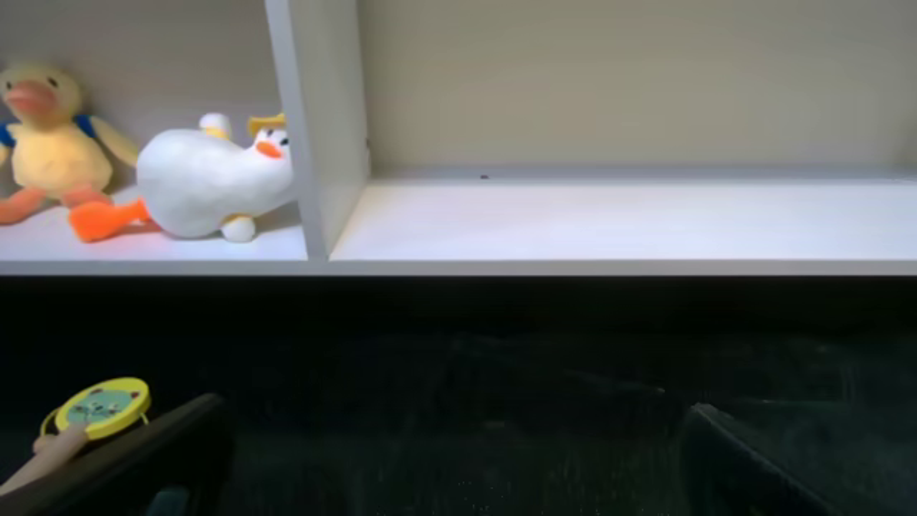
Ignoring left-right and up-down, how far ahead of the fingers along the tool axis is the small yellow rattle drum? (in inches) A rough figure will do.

5 inches

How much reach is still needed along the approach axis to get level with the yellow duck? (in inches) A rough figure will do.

12 inches

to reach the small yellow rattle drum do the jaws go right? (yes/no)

No

